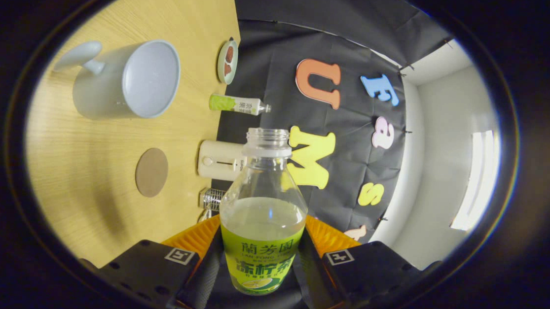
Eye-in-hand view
Input: Checking: how far is the green label at (x=260, y=258) from my camera right now?
Output: 0.084 m
Input: Would you say the spot at (x=220, y=160) or the round brown coaster at (x=151, y=172) is farther from the camera?
Output: the spot at (x=220, y=160)
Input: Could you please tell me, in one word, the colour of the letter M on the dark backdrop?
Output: Yellow
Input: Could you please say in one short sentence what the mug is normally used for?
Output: It is normally used for drinking beverages such as coffee or tea.
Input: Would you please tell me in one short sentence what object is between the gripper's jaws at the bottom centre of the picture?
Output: It is a clear plastic drink bottle with a green label.
